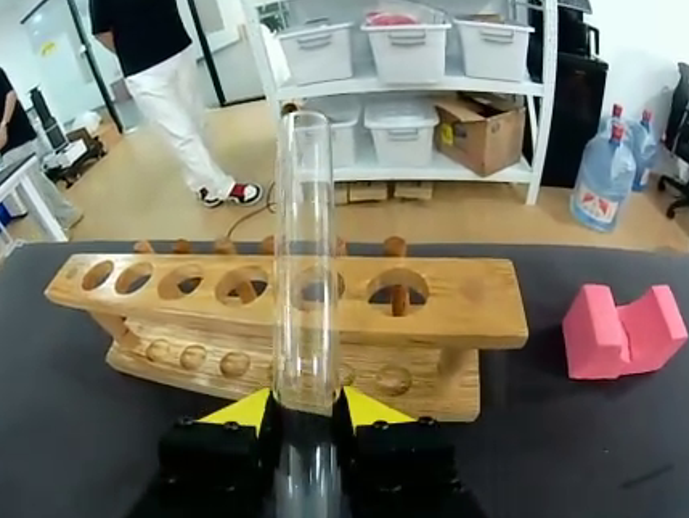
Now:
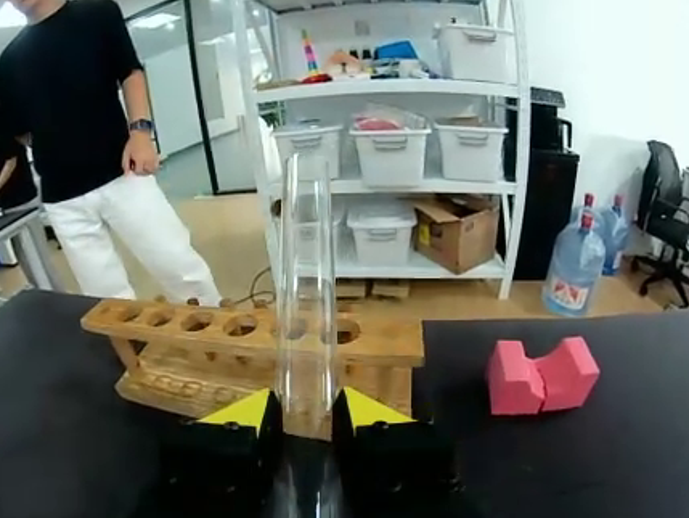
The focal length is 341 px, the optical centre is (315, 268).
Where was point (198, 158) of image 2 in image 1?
[201, 73]
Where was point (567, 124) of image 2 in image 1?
[594, 31]
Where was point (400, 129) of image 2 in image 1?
[417, 24]
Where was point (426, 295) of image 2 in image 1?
[450, 197]
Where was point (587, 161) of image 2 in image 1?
[615, 71]
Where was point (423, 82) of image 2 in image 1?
out of view
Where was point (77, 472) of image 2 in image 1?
[78, 471]
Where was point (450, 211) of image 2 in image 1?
[474, 110]
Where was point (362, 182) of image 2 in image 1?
[378, 80]
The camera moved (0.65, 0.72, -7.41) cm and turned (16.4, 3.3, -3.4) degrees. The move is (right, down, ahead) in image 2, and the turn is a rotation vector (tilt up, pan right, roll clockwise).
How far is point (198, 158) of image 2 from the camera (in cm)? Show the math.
Same point in image 1: (201, 73)
Lens distortion: too large to triangulate
Depth by eye: about 348.7 cm
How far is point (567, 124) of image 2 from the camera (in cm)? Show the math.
Same point in image 1: (594, 31)
Lens distortion: too large to triangulate
Depth by eye: about 126.5 cm
